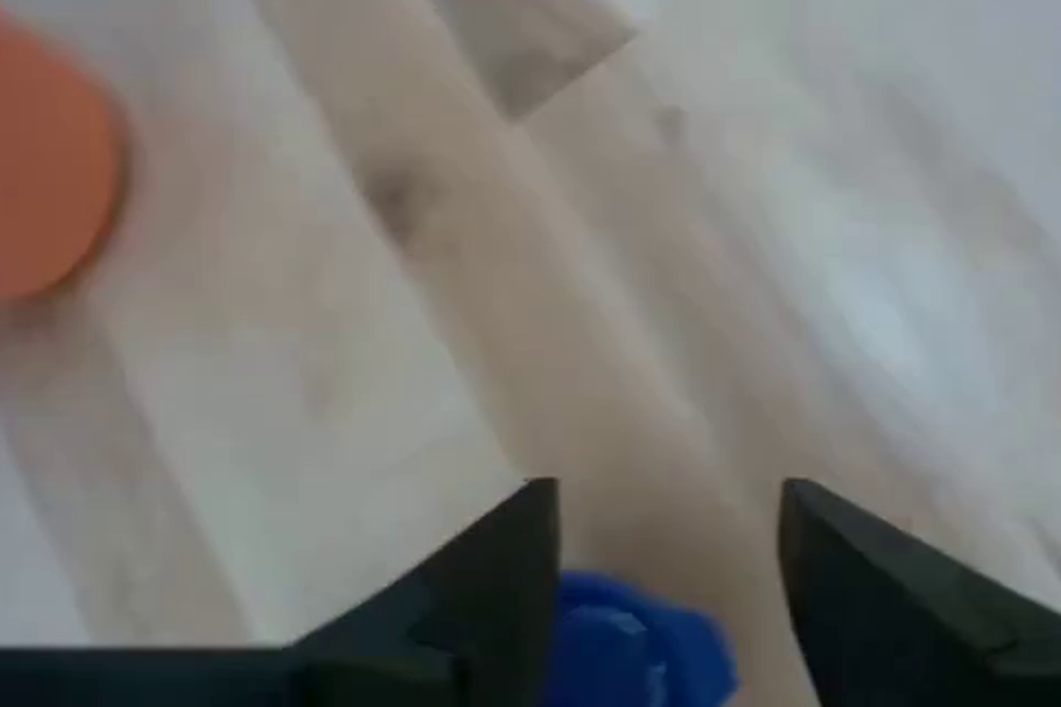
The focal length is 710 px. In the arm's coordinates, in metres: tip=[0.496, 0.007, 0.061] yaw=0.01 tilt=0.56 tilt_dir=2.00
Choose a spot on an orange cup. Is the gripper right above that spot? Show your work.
Orange cup: pixel (12, 187)
Spot straight below the gripper: (719, 507)
Error right in the image ≈ -0.171 m
Error up in the image ≈ 0.079 m
Image right, in the arm's axes = (cos(yaw), sin(yaw)) = (cos(0.01), sin(0.01)) = (1.000, 0.010)
Image up, in the arm's axes = (-sin(yaw), cos(yaw)) = (-0.010, 1.000)
Move = error right × image right + error up × image up = -0.171 × (1.000, 0.010) + 0.079 × (-0.010, 1.000) = (-0.172, 0.077) m
New position = tip + move = (0.496, 0.007) + (-0.172, 0.077) = (0.324, 0.084) m
Length of the move = √((-0.172)² + 0.077²) = 0.188 m
Lined up (within 0.02 m)? 0.188 ≥ 0.02, so no
